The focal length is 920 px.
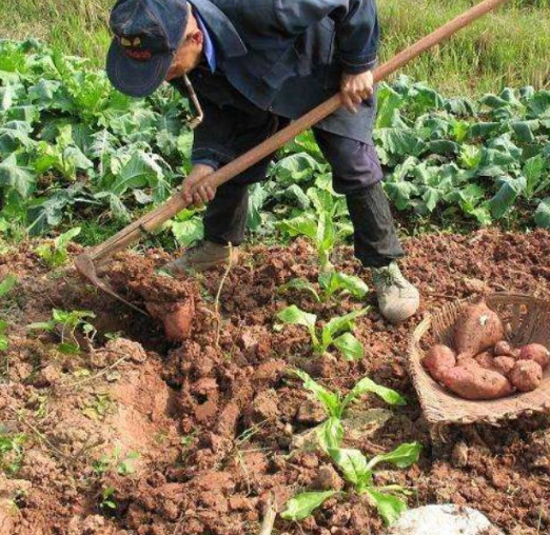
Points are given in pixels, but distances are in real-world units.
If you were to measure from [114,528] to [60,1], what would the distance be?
6.06 meters

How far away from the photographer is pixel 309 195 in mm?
4963

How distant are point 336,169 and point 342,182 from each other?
0.07 meters

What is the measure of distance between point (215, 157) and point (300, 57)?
1.97 feet

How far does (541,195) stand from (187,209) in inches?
81.7

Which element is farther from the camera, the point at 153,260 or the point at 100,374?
the point at 153,260

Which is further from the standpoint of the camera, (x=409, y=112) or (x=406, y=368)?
(x=409, y=112)

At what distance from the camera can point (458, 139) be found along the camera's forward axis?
552cm

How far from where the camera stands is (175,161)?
5476 millimetres

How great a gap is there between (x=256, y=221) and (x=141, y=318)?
92 cm

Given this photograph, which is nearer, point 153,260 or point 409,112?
point 153,260

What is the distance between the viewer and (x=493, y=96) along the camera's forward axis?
5847 mm

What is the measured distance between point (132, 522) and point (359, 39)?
1.98 meters

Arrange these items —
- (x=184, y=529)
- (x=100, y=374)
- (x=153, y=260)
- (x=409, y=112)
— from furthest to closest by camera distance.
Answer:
(x=409, y=112) > (x=153, y=260) > (x=100, y=374) > (x=184, y=529)

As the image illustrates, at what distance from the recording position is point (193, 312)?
404cm

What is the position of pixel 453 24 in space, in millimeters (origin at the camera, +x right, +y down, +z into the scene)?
(755, -1027, 3826)

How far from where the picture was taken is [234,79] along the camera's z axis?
11.6ft

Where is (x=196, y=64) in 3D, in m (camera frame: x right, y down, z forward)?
(-0.30, -0.77, 3.48)

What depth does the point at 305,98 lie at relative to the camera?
3774 mm

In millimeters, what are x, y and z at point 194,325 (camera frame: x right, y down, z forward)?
(-356, 258, 4068)

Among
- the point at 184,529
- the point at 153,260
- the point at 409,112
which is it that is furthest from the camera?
the point at 409,112

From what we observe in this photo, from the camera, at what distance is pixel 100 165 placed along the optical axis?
5.18 meters

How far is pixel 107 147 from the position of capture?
17.4 feet
